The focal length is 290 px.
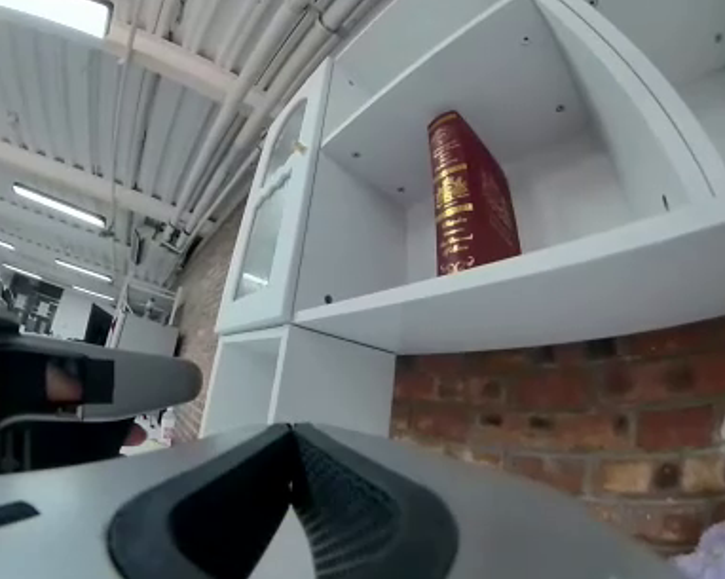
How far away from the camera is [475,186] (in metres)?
0.329

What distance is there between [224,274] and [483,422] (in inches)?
69.54

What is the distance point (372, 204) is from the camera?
54.4 centimetres

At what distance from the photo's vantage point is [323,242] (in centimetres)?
43.3

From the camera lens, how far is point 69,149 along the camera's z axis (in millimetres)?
1674

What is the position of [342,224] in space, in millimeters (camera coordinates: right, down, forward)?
(-31, -107, 471)

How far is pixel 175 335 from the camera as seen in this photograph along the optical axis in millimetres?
2120

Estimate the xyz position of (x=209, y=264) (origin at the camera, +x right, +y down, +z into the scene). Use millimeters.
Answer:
(-1294, -217, 2202)

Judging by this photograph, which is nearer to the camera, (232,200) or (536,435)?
(536,435)

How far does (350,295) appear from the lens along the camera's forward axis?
1.473ft

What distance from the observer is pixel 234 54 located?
1284 mm

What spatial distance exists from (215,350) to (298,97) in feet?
4.549

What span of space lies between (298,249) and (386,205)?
9.86 inches

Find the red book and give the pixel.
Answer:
(471,194)

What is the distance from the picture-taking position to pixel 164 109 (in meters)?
1.553

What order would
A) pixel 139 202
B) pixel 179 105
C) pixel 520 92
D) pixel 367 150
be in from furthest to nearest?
pixel 139 202 → pixel 179 105 → pixel 367 150 → pixel 520 92

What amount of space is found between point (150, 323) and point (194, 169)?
1348 millimetres

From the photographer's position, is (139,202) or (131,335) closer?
(131,335)
